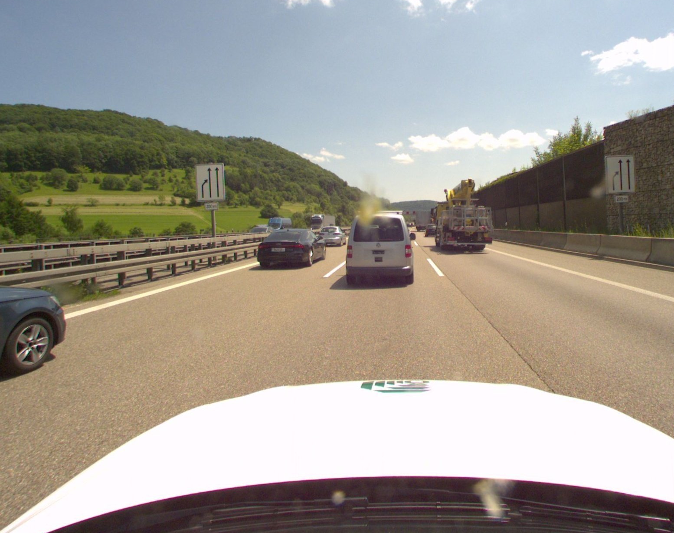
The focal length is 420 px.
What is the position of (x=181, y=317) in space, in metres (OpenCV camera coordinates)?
(-2.57, 0.80, 7.64)

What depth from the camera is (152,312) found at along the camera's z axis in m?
8.19

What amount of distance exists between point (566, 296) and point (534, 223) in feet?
80.8

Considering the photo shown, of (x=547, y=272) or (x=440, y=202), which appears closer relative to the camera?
(x=547, y=272)

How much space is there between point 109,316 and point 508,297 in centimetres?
737

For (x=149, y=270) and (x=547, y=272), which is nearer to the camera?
(x=547, y=272)

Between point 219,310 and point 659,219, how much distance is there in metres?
17.9

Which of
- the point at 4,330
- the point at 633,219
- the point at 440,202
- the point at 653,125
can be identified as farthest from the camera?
the point at 440,202

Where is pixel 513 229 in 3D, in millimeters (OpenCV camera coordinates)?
(14163, -2878, 31914)

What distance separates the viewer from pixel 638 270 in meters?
11.7

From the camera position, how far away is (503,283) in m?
10.0

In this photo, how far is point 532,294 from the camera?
8475 millimetres

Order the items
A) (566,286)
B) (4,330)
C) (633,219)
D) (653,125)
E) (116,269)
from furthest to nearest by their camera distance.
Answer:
(633,219) > (653,125) > (116,269) > (566,286) > (4,330)

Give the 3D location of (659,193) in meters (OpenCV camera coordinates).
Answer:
(13.66, -2.98, 16.01)

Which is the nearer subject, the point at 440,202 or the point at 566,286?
the point at 566,286

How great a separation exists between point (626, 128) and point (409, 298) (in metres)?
16.3

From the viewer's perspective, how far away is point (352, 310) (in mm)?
7645

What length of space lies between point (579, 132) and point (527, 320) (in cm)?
2847

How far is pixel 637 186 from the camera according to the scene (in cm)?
1604

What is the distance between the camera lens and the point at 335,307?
312 inches

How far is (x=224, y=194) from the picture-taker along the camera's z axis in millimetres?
18691

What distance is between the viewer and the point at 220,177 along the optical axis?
18.7 metres

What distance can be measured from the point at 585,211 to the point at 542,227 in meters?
6.23
